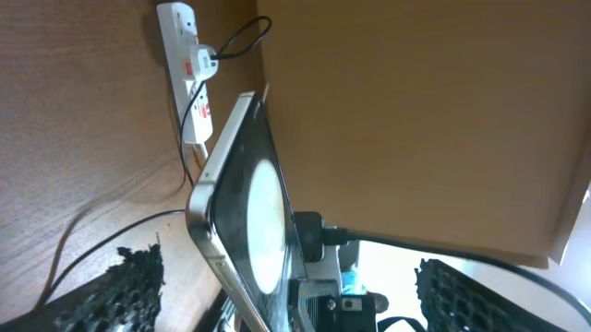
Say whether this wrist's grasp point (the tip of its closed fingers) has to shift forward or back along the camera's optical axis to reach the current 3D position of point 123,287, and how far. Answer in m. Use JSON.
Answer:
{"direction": "back", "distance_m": 0.018}

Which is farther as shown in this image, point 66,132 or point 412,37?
point 412,37

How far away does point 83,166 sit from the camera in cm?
31.7

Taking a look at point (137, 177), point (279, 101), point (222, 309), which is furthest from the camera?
point (279, 101)

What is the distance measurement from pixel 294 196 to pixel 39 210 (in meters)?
0.717

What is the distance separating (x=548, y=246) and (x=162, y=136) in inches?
36.56

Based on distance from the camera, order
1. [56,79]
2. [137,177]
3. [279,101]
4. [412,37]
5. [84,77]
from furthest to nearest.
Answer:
1. [279,101]
2. [412,37]
3. [137,177]
4. [84,77]
5. [56,79]

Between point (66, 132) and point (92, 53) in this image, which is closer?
point (66, 132)

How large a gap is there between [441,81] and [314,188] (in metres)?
0.447

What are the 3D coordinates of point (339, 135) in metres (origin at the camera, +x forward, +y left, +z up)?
(0.825, -0.118, 0.087)

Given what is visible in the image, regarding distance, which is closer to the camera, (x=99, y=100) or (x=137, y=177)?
(x=99, y=100)

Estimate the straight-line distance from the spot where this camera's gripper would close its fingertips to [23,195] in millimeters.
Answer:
293

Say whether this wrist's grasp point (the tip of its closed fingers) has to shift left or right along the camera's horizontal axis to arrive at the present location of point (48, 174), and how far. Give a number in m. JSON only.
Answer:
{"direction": "left", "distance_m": 0.235}

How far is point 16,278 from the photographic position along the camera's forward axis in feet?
0.852

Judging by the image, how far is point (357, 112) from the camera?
2.582ft

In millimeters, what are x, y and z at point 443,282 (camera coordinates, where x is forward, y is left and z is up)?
(82, -41, -32)

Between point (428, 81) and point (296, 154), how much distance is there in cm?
39.7

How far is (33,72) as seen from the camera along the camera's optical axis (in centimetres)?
26.7

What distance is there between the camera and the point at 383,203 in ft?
2.812

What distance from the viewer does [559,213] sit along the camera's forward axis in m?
0.718

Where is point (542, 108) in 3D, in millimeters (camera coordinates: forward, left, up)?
(657, -545, 130)

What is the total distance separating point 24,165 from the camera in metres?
0.263

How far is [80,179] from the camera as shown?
0.314 m

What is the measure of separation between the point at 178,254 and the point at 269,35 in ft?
1.937

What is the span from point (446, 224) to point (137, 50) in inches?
32.18

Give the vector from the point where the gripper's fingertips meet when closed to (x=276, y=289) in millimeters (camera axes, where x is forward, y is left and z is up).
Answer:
(50, 9, -26)

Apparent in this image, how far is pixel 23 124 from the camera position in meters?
0.261
